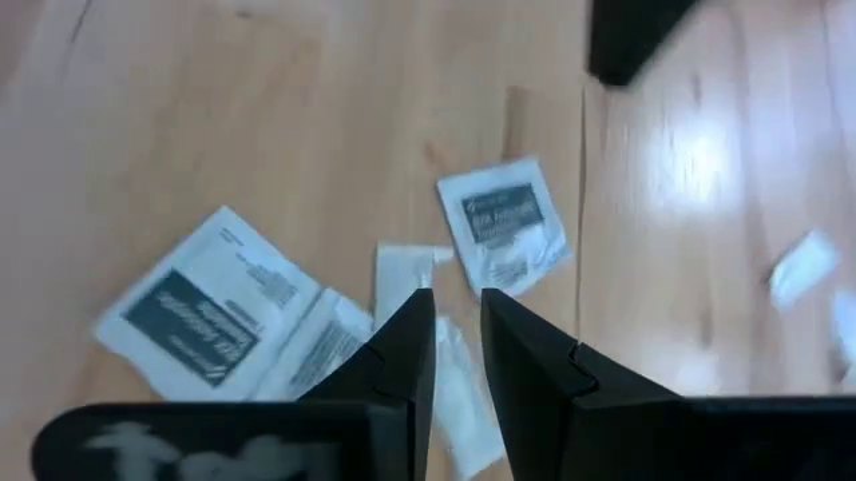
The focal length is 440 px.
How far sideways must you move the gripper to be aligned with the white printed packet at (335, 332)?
1.7 in to the left
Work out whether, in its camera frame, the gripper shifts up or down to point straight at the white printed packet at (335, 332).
down
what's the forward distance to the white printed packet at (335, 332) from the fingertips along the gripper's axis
1.5 in
